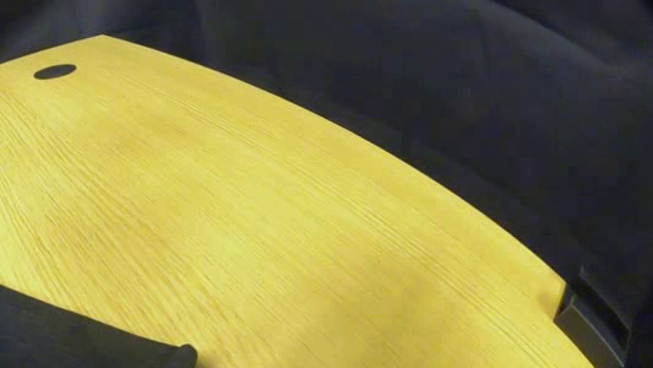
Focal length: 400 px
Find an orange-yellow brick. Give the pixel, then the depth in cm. not found
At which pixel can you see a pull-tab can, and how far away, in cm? no pull-tab can in view
Find the distance between pixel (232, 26) and the camera. Give it in cm. 84.3 cm
Any table in view? yes
How far away from the viewer does pixel (88, 88) sit (cm)? 34.8 cm
